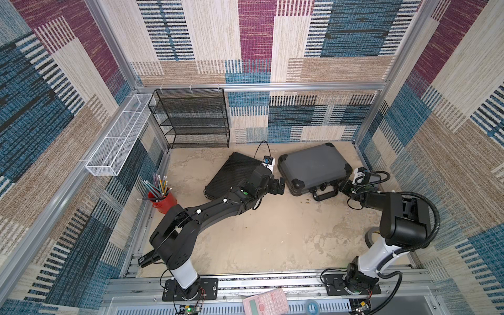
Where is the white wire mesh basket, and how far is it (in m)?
(110, 156), 0.721 m
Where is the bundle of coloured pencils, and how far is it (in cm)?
(162, 190), 90.2 cm
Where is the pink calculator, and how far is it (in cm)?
(274, 302), 71.0 cm
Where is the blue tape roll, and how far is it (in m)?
(313, 308), 0.712 m
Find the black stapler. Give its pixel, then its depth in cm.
(155, 255), 79.7 cm
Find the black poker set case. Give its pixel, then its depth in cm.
(226, 176), 102.5 cm
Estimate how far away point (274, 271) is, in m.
0.798
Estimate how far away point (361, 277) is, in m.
0.655
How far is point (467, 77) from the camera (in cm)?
60.6
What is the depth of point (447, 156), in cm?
67.5
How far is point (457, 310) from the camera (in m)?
0.677
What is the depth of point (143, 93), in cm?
95.2
